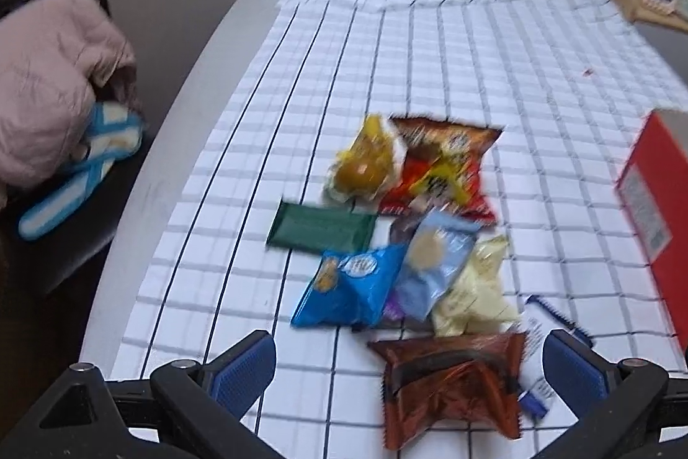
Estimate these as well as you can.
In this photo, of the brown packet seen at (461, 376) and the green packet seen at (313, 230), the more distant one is the green packet.
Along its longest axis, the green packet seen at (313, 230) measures 8.5 cm.
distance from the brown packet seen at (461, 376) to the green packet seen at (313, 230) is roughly 18.5 cm
